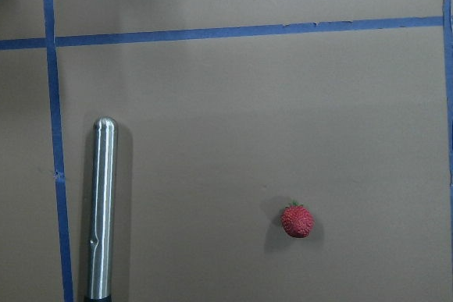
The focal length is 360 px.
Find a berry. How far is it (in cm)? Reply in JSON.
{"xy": [297, 220], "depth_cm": 34.2}
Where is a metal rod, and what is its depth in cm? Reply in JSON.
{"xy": [105, 126], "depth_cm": 34.6}
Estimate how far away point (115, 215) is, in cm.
36.6
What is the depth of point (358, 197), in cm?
36.7
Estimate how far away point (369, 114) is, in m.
0.365
